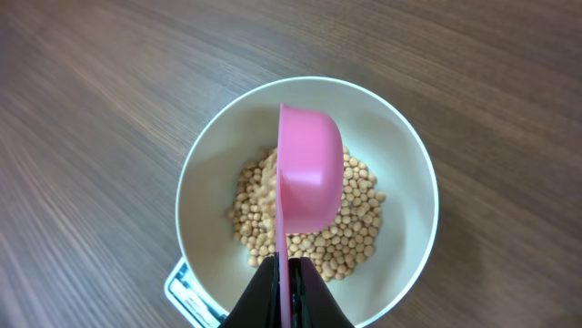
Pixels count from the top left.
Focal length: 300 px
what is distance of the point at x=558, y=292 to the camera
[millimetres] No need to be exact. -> 223
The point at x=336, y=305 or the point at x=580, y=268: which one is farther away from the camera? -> point at x=580, y=268
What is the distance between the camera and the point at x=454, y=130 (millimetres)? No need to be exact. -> 277
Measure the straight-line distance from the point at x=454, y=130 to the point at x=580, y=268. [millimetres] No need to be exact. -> 140
